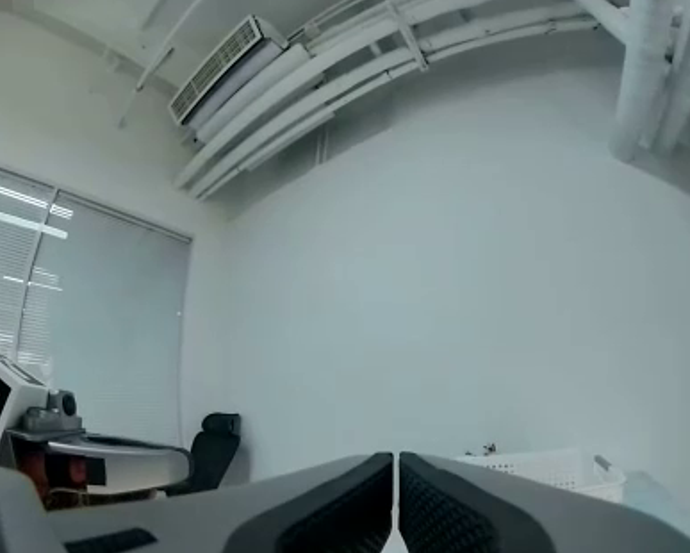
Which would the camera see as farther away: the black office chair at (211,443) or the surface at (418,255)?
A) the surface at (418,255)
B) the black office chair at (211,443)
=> B) the black office chair at (211,443)
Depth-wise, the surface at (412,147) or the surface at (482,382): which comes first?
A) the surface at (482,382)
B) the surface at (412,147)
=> A) the surface at (482,382)
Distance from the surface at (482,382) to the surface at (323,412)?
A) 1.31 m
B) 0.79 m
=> B) 0.79 m
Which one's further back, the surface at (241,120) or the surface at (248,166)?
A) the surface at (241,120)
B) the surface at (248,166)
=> B) the surface at (248,166)
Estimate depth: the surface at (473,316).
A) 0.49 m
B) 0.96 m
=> B) 0.96 m
